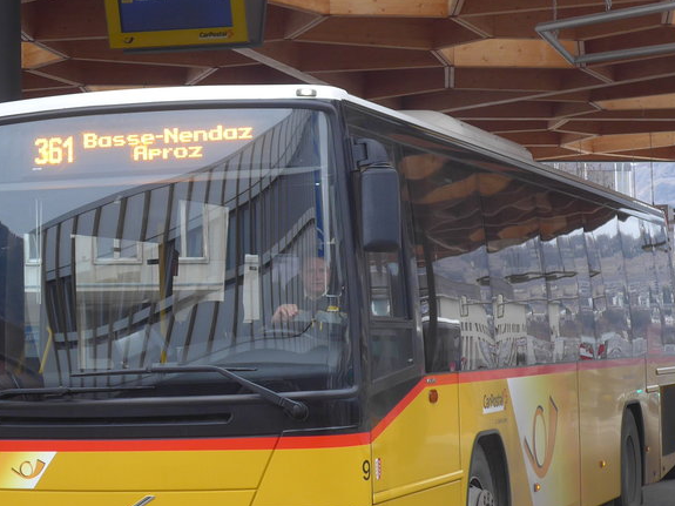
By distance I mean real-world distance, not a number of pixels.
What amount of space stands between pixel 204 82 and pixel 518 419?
12362mm

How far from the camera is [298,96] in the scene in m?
8.81

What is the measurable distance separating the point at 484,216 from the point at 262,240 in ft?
10.1

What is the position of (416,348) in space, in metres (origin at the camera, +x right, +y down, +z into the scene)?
(0.44, 0.53, 9.47)

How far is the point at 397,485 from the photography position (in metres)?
8.97

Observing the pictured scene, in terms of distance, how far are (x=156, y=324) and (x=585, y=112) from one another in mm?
18434

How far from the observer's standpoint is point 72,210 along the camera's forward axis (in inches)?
344

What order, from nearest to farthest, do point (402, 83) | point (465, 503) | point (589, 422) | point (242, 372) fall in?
point (242, 372) < point (465, 503) < point (589, 422) < point (402, 83)

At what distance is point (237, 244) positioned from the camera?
8495mm

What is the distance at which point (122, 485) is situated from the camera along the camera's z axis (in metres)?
8.53

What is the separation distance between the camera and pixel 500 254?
11.5m

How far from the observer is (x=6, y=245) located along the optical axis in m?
8.81

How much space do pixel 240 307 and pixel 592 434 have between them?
6.19 meters

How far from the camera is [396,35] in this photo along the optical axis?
1982cm

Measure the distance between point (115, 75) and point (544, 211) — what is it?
1060 centimetres

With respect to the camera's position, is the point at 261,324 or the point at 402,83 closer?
the point at 261,324

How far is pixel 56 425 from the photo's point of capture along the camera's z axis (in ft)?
28.2

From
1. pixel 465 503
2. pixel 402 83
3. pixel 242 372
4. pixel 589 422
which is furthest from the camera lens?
pixel 402 83

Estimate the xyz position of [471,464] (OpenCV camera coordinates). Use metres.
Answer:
(0.82, 1.30, 10.43)

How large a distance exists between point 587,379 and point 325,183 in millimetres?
5731

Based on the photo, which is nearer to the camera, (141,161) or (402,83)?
(141,161)

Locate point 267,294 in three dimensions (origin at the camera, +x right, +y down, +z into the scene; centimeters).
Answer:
(-36, 21, 845)

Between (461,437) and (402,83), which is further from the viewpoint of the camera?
(402,83)
